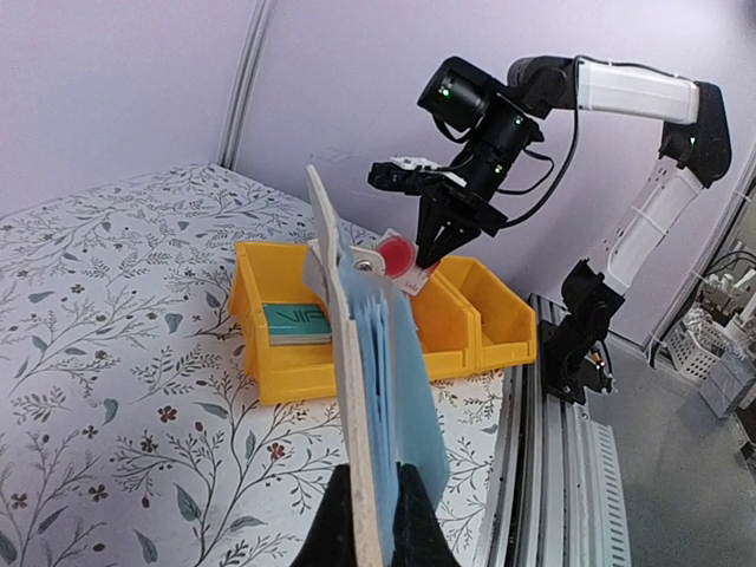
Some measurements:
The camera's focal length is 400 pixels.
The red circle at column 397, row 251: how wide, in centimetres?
Around 3.4 centimetres across.
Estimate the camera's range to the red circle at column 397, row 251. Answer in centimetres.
Roughly 44.5 centimetres from the viewpoint.
